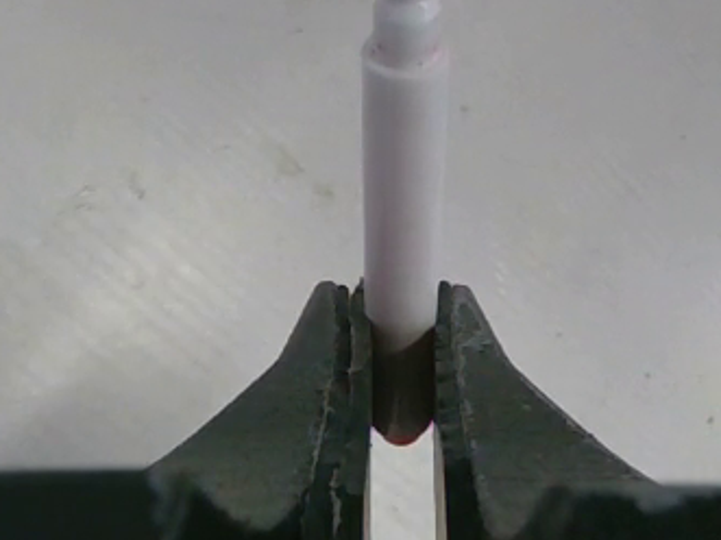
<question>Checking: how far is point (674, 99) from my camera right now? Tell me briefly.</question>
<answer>About 0.327 m.</answer>
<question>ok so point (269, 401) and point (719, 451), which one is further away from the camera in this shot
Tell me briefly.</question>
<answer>Point (719, 451) lies farther out.</answer>
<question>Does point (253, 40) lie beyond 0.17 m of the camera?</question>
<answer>yes</answer>
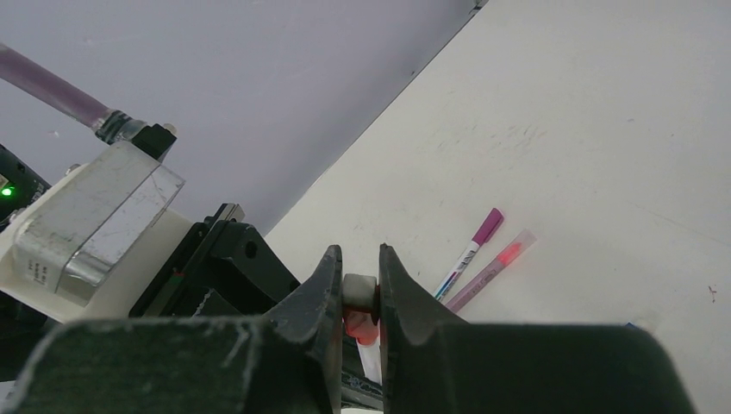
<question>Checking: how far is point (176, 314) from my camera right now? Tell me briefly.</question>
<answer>About 0.141 m.</answer>
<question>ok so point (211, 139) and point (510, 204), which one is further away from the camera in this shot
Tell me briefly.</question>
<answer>Point (211, 139) lies farther out.</answer>
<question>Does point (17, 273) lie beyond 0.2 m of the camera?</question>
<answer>no</answer>
